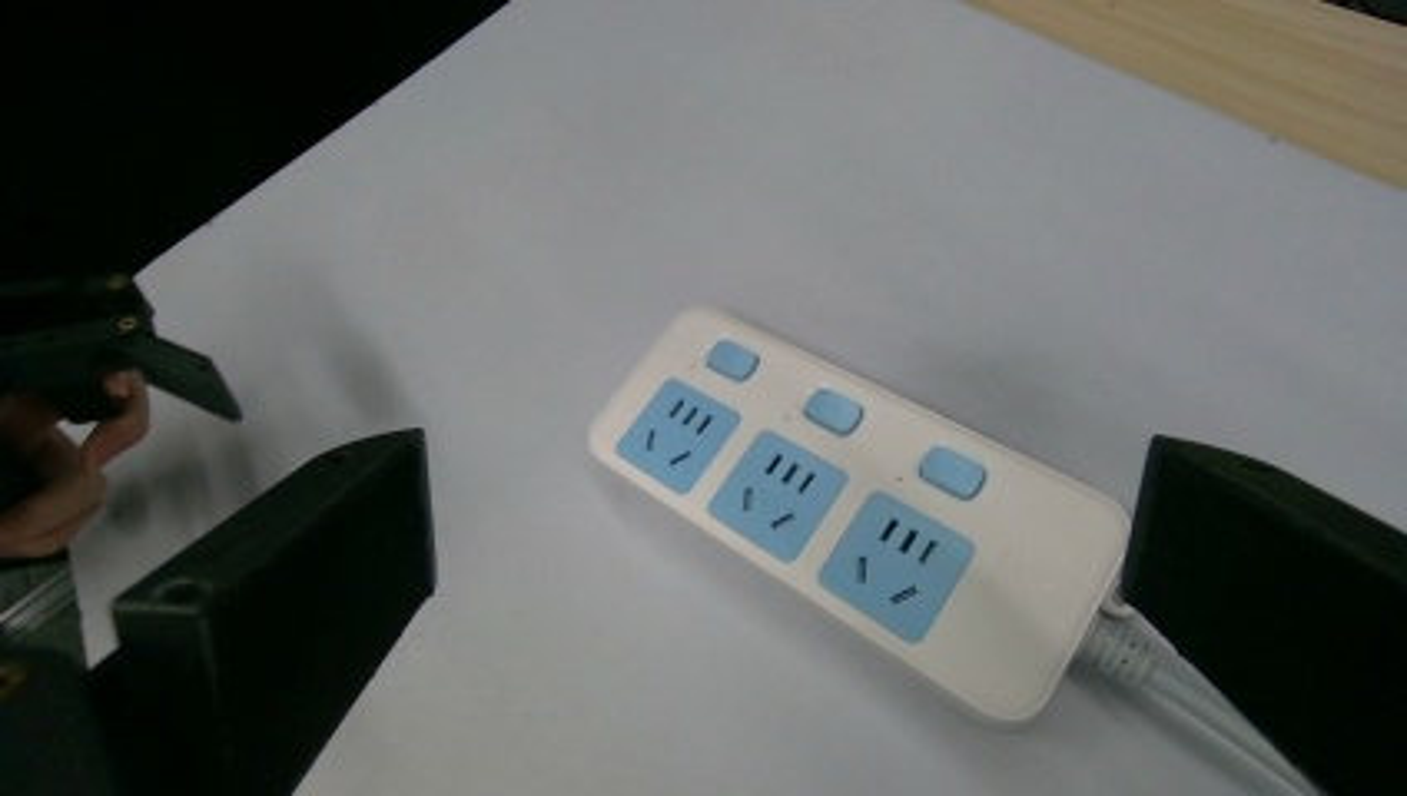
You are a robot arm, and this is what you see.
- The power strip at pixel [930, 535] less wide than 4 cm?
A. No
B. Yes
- A.
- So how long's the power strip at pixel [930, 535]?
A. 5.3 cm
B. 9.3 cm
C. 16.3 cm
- C.
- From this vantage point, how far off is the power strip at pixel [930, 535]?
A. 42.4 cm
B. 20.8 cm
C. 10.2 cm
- B.
